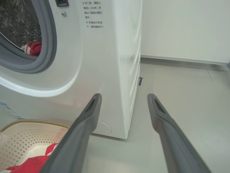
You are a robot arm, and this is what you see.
Prompt: Is the white panel seen at (194, 29) in excess of 410 mm from the lens? (Y/N)
Response: Y

Prompt: Tell me how far into the scene the spot at (143, 66) sits, measured from the camera. Use millimetres.
Response: 820

Prompt: What distance is the spot at (182, 58) from the camera at, in millimetres?
Response: 730

Prompt: What's the z-distance of the spot at (17, 66) from the camera, in millimetres?
Response: 322

